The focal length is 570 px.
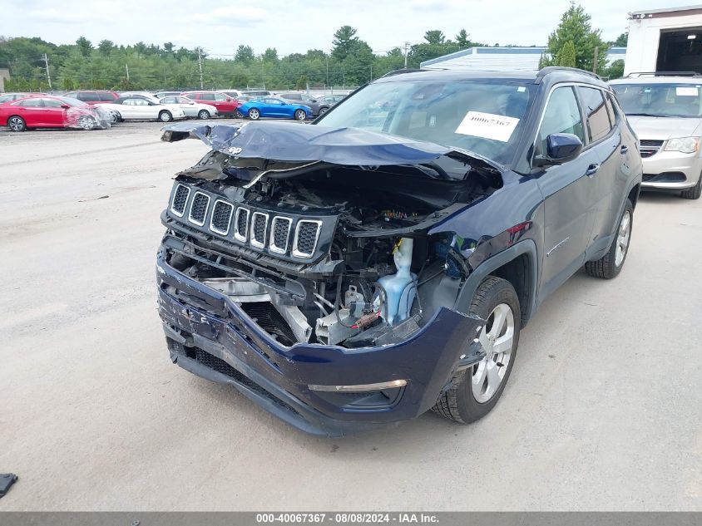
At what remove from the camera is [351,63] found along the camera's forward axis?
7081cm

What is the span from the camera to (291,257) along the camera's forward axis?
2670 mm

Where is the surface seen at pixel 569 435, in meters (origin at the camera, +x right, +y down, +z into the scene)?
(1.20, 0.95, 3.11)

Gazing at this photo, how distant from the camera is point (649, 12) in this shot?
20712 mm

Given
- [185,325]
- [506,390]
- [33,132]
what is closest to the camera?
[185,325]

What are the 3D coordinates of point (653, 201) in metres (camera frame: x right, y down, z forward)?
(5.05, -1.03, 9.43)

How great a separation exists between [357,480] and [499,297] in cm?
119

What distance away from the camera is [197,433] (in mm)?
3075

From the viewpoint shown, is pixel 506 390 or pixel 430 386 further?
pixel 506 390

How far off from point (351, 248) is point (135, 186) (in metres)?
8.70

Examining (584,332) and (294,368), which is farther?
(584,332)

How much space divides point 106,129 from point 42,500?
25245mm

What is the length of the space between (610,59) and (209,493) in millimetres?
56133

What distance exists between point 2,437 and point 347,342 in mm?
2000

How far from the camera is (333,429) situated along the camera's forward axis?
105 inches

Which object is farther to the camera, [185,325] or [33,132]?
[33,132]

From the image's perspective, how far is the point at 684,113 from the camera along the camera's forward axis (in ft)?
31.5

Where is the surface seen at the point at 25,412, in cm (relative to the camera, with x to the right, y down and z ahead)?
(-188, 87, 327)

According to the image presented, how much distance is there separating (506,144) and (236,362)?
6.88 feet

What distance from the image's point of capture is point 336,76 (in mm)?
66940

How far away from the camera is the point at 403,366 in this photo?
2.49 meters

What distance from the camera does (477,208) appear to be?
2.90 m

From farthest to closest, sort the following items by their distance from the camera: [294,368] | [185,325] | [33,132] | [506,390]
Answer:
[33,132], [506,390], [185,325], [294,368]
